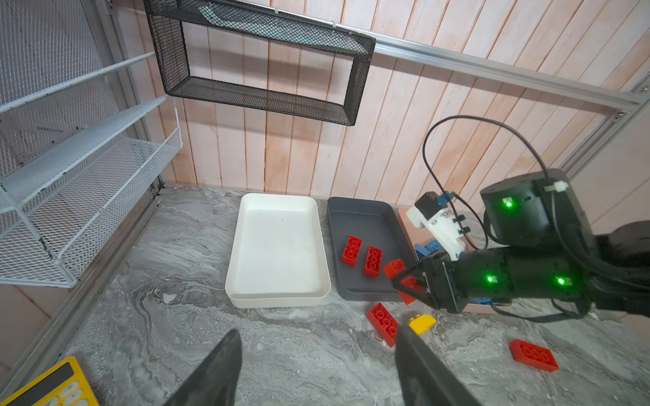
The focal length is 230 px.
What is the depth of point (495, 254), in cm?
27.3
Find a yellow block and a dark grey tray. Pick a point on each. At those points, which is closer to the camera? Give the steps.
Yellow block: at (420, 323), depth ~ 40.9 cm
Dark grey tray: at (364, 219), depth ~ 63.7 cm
Compare the depths: 40.9 < 63.7
Closer to the camera: yellow block
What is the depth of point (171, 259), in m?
0.450
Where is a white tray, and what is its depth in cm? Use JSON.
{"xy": [278, 274], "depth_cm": 46.4}
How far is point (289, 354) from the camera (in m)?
0.367
